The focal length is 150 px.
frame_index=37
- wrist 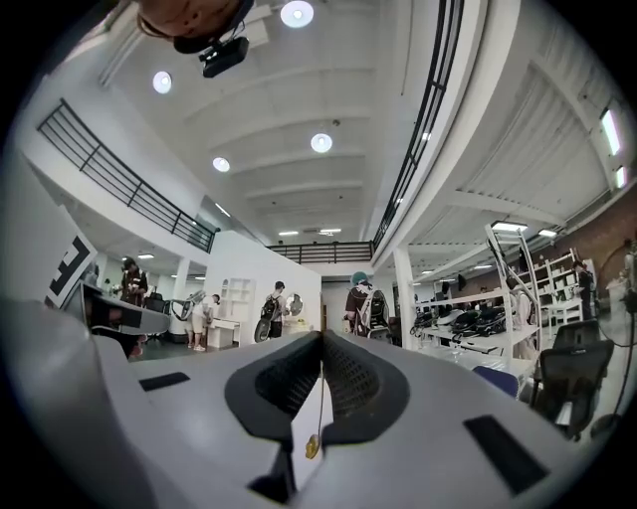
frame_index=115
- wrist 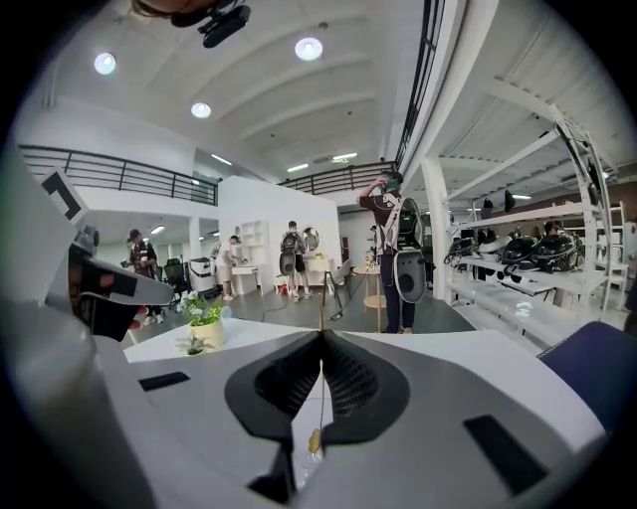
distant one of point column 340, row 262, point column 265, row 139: Point column 265, row 139.
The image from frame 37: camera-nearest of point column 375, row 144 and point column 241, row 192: Point column 375, row 144.
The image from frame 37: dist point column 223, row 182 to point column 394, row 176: 7.7 metres.
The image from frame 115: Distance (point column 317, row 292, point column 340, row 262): 1.0 metres.
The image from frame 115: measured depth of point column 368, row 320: 2.1 metres.
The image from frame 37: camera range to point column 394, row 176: 5.5 metres.
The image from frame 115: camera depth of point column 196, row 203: 4.2 metres.
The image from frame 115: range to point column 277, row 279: 4.3 metres.
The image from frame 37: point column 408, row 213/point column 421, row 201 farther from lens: Point column 408, row 213.
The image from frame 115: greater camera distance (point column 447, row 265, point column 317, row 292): Point column 317, row 292.
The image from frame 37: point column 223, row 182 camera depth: 6.1 metres.
